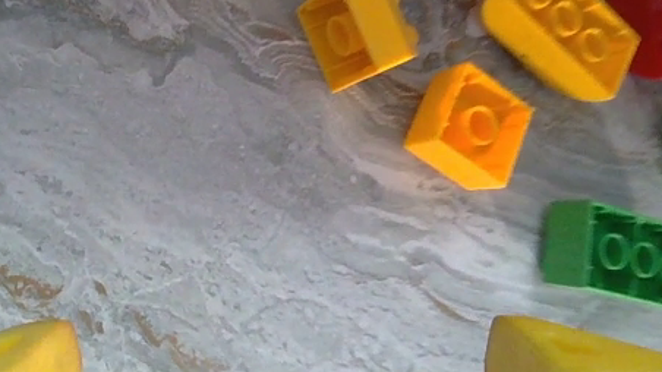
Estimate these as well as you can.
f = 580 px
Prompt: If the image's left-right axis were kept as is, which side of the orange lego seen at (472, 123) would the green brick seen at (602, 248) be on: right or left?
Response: right

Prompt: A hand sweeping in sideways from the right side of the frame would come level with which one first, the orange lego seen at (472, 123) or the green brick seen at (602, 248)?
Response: the green brick

